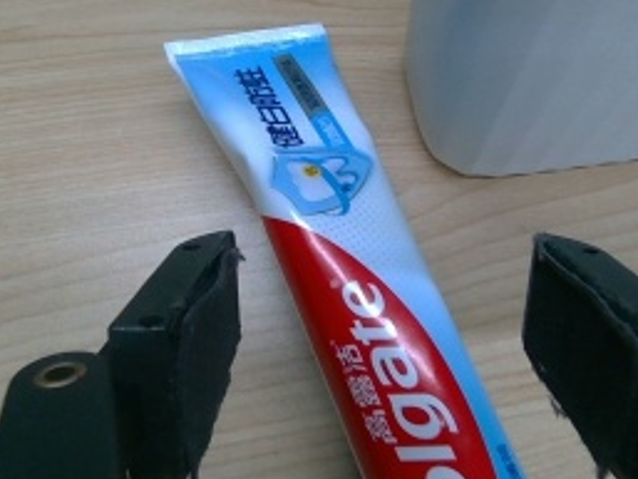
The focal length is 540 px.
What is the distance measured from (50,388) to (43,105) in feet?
0.56

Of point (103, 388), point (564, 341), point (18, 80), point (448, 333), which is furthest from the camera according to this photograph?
point (18, 80)

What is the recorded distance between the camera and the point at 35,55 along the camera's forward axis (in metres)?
0.21

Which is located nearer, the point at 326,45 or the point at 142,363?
the point at 142,363

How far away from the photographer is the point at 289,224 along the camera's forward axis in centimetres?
14.8

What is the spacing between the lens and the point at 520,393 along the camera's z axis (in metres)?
0.16

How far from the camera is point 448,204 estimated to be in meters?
0.18

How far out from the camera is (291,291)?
147mm

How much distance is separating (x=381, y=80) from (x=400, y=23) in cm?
3.0

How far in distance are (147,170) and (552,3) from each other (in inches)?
5.42

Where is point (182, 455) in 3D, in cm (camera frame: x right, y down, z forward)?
(-1.9, 3.0, 7.4)

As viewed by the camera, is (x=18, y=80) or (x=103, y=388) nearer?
(x=103, y=388)

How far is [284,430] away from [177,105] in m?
0.12

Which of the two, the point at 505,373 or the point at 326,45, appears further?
the point at 326,45

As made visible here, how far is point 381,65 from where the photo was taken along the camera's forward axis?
0.682ft

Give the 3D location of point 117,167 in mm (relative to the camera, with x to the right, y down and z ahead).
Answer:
(-71, -26, 192)

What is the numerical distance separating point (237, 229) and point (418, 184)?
0.06m

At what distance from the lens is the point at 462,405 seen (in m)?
0.13

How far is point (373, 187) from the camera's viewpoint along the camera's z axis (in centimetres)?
15.7

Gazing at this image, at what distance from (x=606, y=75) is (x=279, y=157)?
90 mm

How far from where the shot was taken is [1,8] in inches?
8.71

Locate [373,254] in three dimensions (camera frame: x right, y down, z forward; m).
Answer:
(0.015, 0.004, 0.144)

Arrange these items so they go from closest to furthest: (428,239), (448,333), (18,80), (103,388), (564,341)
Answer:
(103,388) → (564,341) → (448,333) → (428,239) → (18,80)
